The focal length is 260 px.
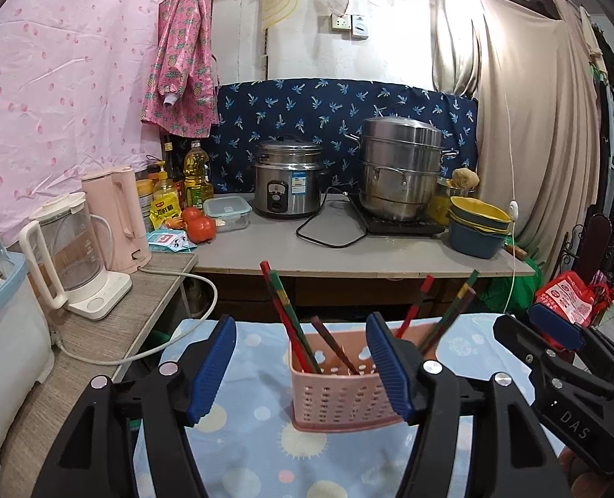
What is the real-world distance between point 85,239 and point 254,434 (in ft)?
1.47

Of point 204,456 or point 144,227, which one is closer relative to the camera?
point 204,456

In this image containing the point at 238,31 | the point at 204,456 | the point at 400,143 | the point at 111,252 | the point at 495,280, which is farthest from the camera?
the point at 238,31

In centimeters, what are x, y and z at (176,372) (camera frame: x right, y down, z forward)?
(-4.2, 4.0, 6.9)

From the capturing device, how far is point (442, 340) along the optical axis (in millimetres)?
431

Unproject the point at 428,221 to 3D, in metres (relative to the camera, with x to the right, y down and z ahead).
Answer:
(0.414, -0.095, 0.808)

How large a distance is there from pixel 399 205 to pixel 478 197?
1.704ft

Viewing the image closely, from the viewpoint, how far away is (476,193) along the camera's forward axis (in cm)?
95.3

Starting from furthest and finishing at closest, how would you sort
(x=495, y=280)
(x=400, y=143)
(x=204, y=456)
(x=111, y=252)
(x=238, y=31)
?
(x=238, y=31) → (x=495, y=280) → (x=400, y=143) → (x=111, y=252) → (x=204, y=456)

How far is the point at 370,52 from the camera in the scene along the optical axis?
2.982 feet

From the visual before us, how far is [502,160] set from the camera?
836 millimetres

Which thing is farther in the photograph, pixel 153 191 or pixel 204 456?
pixel 153 191

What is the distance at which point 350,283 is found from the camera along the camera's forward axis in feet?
2.42

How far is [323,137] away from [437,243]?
62.3 centimetres

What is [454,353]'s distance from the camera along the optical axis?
39.8 cm

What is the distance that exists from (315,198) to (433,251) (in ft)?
1.43

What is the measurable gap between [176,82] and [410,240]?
3.219 ft

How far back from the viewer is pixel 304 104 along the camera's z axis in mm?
937

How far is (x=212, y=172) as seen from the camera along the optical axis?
112.0 cm

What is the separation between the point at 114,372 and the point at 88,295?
7.53 inches

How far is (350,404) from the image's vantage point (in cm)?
25.4

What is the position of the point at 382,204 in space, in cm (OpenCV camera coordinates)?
(23.8, -13.9, 77.6)

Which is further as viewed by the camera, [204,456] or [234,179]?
[234,179]
